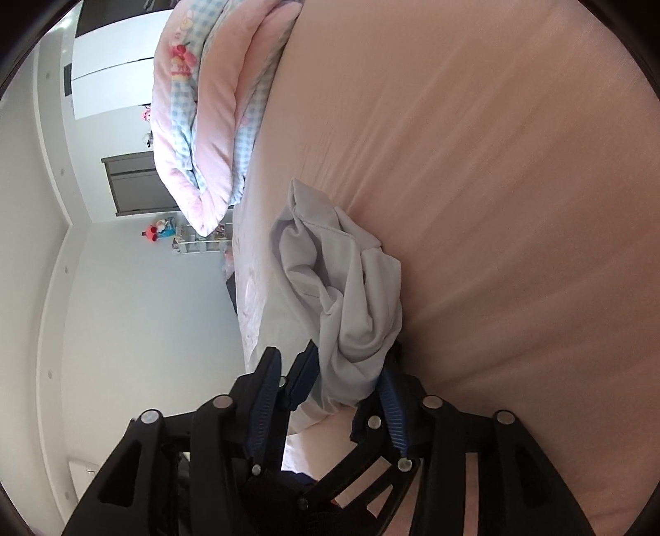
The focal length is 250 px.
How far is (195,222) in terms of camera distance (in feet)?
2.72

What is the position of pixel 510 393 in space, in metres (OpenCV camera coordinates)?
(0.065, 0.039, 0.067)

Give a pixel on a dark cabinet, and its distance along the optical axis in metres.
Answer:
(132, 182), 2.308 metres

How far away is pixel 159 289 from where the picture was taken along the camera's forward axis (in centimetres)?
224.0

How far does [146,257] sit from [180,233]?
0.53 m

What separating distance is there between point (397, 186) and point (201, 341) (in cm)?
239.6

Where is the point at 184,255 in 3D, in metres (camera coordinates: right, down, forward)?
(-1.668, -0.345, 2.546)

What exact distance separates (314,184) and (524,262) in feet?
0.70

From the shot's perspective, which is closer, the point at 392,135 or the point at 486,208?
the point at 486,208

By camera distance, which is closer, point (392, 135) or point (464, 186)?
point (464, 186)

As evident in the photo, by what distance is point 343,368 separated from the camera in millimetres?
101

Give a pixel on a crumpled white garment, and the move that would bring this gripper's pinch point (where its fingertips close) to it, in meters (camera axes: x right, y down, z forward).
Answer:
(354,297), offset (0.009, -0.031, -0.025)

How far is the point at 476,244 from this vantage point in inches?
3.28

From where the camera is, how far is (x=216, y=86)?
417 millimetres

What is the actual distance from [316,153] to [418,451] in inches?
10.01

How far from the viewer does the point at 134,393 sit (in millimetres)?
1590

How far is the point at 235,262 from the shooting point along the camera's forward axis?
4.092ft

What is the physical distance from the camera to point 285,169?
1.137 feet

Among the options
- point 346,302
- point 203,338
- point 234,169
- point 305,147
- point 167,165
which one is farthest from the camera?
point 203,338

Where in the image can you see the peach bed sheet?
(495,165)
